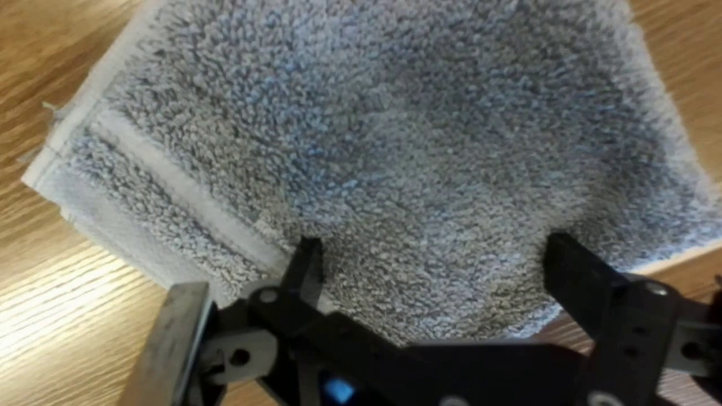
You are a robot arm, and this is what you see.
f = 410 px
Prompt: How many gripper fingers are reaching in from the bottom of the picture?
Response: Two

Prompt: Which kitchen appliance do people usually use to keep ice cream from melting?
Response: A freezer

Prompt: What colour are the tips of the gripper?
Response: Black

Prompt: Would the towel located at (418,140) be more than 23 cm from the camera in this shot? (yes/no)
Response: no

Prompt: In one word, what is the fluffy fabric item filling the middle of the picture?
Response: Towel

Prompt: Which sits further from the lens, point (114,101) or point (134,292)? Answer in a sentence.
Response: Point (134,292) is further.

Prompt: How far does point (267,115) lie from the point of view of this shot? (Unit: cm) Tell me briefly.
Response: Around 14.4 cm.

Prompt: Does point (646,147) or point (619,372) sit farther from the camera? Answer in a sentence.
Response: I'd go with point (646,147).

